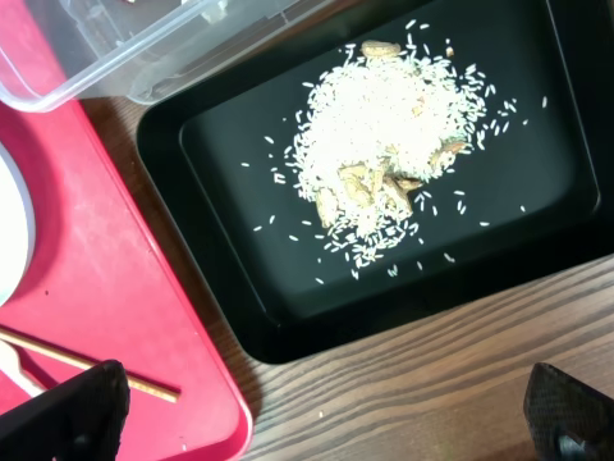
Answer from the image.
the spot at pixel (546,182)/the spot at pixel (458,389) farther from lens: The spot at pixel (458,389)
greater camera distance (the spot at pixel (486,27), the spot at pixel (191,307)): The spot at pixel (191,307)
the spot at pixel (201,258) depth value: 0.277 m
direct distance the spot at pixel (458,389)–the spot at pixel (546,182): 0.170 m
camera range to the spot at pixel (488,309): 0.297 m
